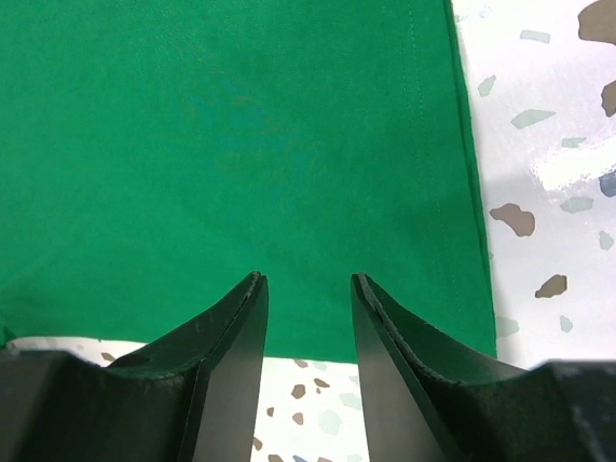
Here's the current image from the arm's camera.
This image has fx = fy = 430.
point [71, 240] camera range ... 299mm.
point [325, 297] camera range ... 235mm.
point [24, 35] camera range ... 252mm.
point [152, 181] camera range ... 253mm.
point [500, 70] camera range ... 167mm.
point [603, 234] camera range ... 173mm.
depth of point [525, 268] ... 189mm.
